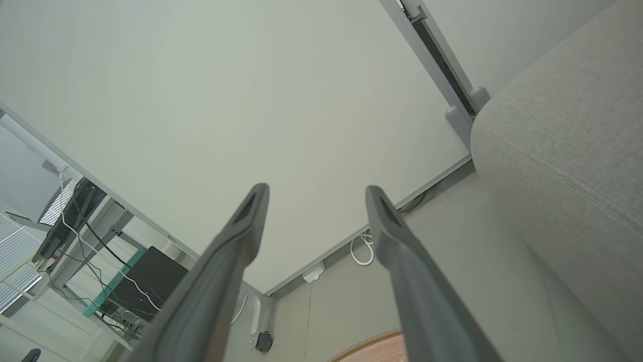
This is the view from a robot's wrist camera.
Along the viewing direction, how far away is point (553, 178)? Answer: Roughly 245 mm.
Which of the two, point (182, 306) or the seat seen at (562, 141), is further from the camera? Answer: The seat seen at (562, 141).
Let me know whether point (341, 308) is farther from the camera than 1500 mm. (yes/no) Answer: No.
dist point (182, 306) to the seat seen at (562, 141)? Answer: Roughly 352 mm.
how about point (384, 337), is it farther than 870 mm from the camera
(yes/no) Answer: No.
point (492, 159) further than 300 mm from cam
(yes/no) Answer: Yes.
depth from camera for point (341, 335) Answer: Roughly 703 mm.
